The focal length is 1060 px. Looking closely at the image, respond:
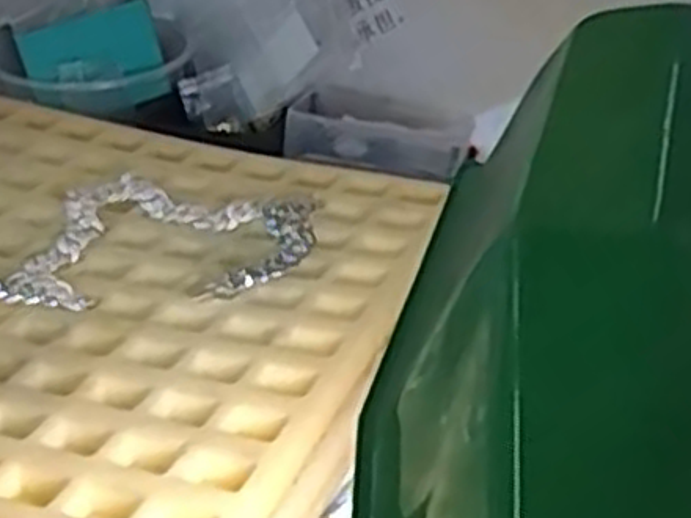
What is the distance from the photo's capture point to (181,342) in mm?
372

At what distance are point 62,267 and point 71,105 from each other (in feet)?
0.50

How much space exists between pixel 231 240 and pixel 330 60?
0.496 feet

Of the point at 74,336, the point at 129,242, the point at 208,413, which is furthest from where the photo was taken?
the point at 129,242

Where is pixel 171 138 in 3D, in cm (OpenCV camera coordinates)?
(-8.5, -5.9, 51.6)

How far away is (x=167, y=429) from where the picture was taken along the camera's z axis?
0.33 meters

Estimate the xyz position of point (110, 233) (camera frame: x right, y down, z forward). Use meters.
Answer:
(-0.100, -0.011, 0.446)

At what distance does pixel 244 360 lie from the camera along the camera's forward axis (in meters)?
0.36

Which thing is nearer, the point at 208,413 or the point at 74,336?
the point at 208,413

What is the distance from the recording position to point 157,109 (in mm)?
581

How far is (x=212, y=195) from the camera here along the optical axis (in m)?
0.49

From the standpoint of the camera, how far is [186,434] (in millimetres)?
326

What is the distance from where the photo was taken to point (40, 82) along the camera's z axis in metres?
0.55

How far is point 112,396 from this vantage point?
0.34m

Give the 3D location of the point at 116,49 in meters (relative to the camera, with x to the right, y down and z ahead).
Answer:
(-0.120, -0.110, 0.551)

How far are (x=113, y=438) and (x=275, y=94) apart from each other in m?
0.28

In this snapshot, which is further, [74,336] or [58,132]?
[58,132]

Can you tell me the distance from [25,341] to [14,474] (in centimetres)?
7.6

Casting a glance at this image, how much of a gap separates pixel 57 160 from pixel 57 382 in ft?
0.60

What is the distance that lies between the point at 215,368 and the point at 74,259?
0.331 feet

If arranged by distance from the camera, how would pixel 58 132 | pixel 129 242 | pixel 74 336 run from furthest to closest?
pixel 58 132 → pixel 129 242 → pixel 74 336

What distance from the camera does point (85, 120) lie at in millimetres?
527
